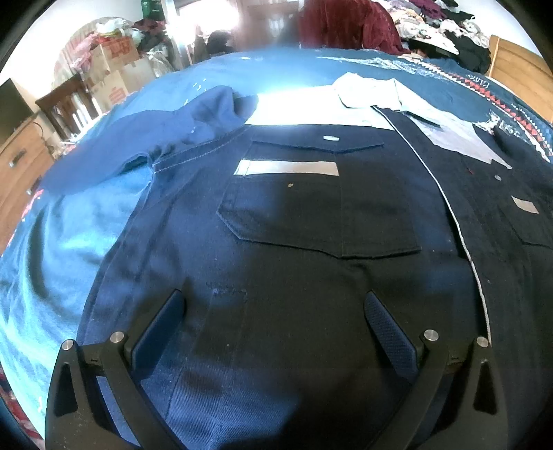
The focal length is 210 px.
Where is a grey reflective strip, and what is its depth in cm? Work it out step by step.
Position in the image: (286, 169)
Endpoints: (237, 167), (337, 167)
Apparent span = 337 - 237 = 100 px
Actual span ≈ 8.7 cm
Depth = focal length · actual span / apparent span = 210 · 8.7 / 100 = 18.3 cm
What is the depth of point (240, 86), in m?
0.347
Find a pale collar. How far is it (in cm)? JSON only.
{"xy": [366, 92], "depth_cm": 28.4}
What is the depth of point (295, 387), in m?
0.076
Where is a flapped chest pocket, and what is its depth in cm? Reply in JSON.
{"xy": [321, 221], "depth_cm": 13.7}
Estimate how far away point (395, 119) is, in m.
0.239
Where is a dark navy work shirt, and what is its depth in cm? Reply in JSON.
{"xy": [311, 277], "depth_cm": 11.4}
